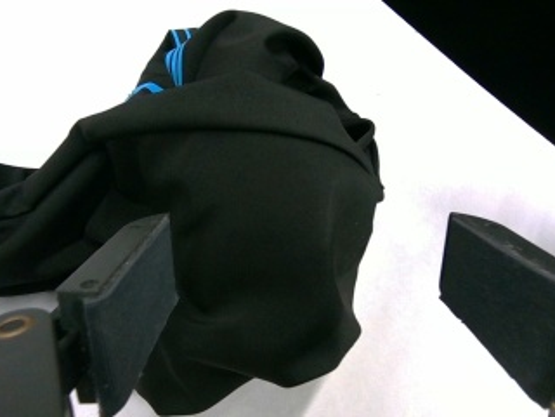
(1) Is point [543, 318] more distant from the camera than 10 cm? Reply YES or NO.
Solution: NO.
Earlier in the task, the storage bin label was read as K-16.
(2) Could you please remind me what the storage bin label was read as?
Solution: K-16.
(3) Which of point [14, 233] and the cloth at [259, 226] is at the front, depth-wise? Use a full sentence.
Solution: Between point [14, 233] and the cloth at [259, 226], the one more in the foreground is the cloth at [259, 226].
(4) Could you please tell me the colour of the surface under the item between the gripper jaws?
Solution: White.
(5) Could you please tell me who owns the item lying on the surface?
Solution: Sorry, I can't tell from the photo.
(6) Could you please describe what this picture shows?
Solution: A crumpled piece of black fabric with some bright blue trim lies on a white surface, with two dark gripper jaws in the foreground.
